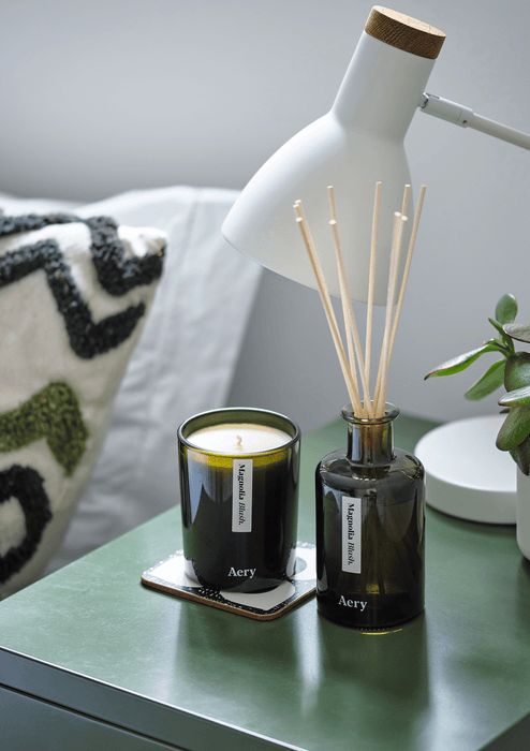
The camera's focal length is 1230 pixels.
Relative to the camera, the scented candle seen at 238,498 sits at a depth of 80.4 cm.
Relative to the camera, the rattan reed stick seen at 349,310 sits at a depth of 76.2 cm.
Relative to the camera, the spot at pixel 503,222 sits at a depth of 113.4 cm.
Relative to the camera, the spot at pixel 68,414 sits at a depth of 106.1 cm.
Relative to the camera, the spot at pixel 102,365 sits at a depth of 107.3 cm.
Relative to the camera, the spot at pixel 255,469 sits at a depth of 80.5 cm.
